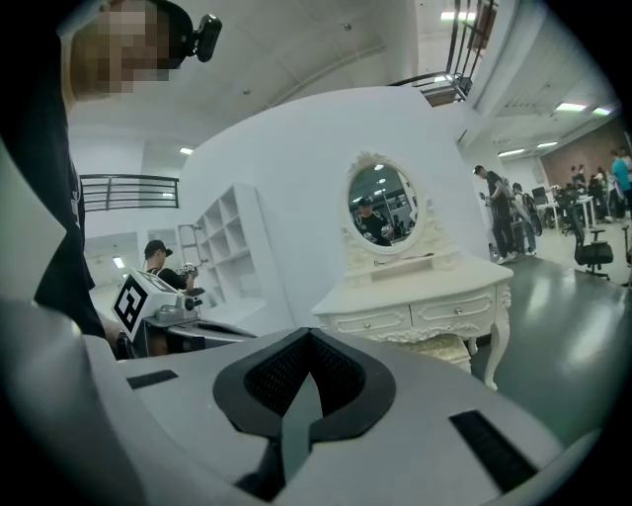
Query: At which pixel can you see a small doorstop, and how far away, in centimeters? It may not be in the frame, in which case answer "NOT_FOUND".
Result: NOT_FOUND
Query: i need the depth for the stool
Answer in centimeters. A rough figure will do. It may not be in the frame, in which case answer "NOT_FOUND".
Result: 55
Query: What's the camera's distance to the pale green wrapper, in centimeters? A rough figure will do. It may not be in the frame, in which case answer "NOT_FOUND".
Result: NOT_FOUND
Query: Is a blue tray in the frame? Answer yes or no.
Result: No.
